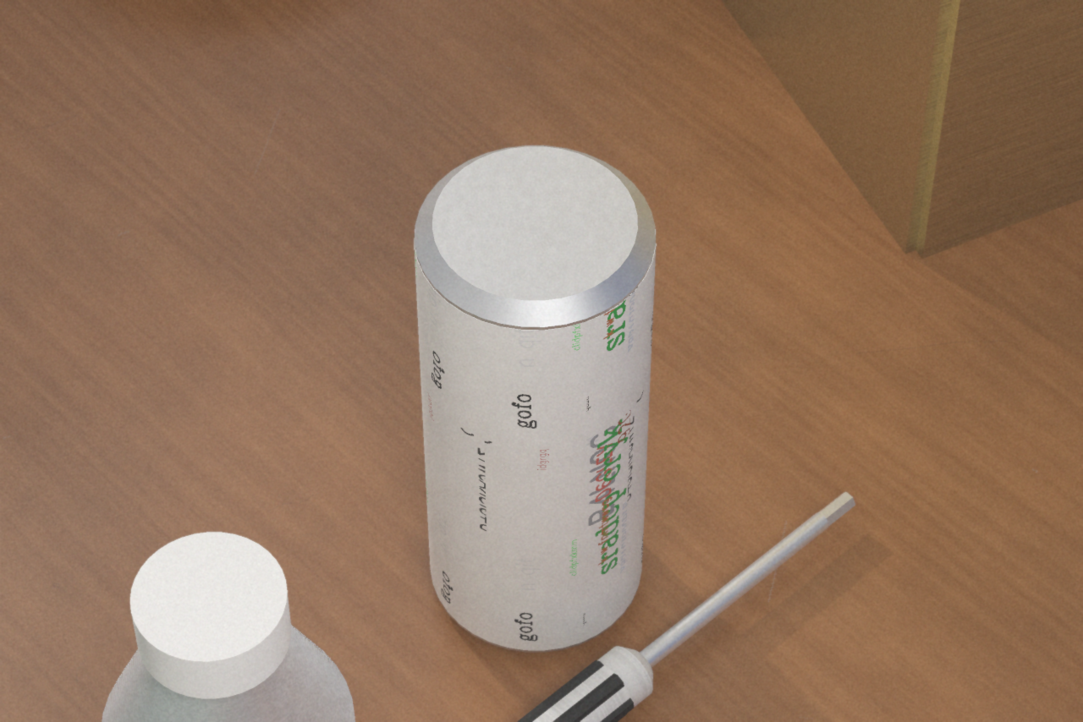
The vector from the point at (579, 216) to the can at pixel (535, 392) has a length of 4.0 cm.
The can at pixel (535, 392) has a depth from the camera of 67.6 cm.
Straight-line distance, the point at (1035, 259) to the point at (129, 303): 24.7 cm.
